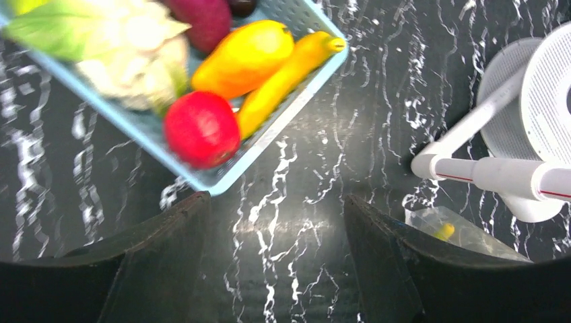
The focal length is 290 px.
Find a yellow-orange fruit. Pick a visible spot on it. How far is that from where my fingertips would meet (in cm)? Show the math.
Where the fingertips would meet: pixel (275, 199), depth ~ 14.9 cm
Yellow-orange fruit: pixel (243, 56), depth ~ 27.8 cm
Forward = object depth - fingertip depth = 27.8 - 14.9 = 12.9 cm
Right of the fingertips ~ -3.3 cm
Down from the fingertips ~ -12.1 cm
Straight-line distance = sqrt(forward**2 + right**2 + down**2) = sqrt(12.9**2 + (-3.3)**2 + (-12.1)**2) = 18.0 cm
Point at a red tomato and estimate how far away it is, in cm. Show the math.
Location: (200, 127)
Edges: (184, 95), (219, 164)
Apparent size = sqrt((219 - 184)**2 + (164 - 95)**2) = 77 px
True size ~ 7.4 cm
Depth = focal length * true size / apparent size = 290 * 7.4 / 77 = 27.9 cm
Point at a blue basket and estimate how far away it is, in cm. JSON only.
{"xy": [269, 138], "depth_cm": 28.3}
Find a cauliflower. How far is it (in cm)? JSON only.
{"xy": [127, 60], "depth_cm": 25.1}
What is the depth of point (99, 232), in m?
0.337
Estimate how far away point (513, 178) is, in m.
0.249
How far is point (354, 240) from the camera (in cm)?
12.7
